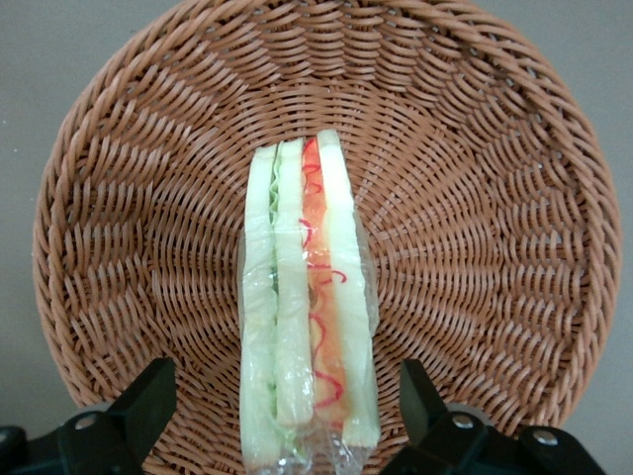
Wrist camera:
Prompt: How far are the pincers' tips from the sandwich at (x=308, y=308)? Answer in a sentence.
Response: The distance from the fingertips to the sandwich at (x=308, y=308) is 33 mm.

